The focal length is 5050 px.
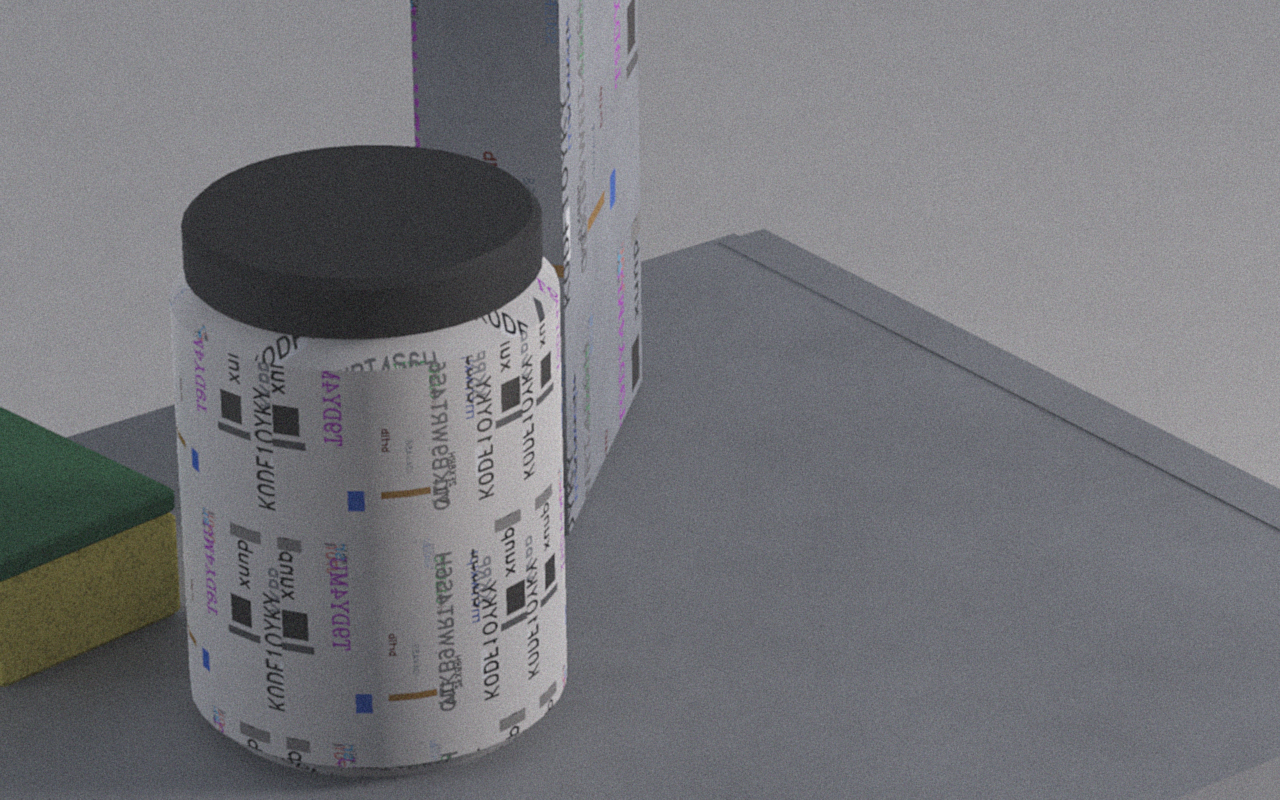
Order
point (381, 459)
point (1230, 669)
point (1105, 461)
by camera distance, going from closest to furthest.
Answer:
point (381, 459), point (1230, 669), point (1105, 461)

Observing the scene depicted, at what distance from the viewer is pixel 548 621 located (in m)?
1.17

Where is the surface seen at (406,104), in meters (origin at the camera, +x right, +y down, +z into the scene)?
(-0.109, -0.138, 2.364)

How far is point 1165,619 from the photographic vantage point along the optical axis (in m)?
1.23

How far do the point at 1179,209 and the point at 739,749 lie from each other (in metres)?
1.10

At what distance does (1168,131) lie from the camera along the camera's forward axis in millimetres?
2322

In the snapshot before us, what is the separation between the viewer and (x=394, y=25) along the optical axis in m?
2.46

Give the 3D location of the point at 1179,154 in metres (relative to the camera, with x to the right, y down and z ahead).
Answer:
(0.246, -0.112, 2.297)

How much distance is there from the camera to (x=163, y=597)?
4.049 ft

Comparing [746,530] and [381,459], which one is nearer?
[381,459]

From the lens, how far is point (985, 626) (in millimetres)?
1231

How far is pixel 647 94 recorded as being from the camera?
237.2 cm

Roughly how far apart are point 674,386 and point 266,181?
8.76 inches

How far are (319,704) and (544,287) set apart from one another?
0.11 meters

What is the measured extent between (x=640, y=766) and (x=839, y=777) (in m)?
0.05

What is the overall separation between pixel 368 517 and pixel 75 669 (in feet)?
0.39

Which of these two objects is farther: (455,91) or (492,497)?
(455,91)

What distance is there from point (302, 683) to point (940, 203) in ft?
3.70

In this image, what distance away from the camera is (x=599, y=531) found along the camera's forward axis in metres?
1.28

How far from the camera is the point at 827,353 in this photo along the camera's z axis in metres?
1.38

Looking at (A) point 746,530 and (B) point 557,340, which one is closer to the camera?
(B) point 557,340

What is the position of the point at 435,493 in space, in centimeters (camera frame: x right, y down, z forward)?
(-4.6, 2.1, 113.3)

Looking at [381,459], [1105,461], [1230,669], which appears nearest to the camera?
[381,459]
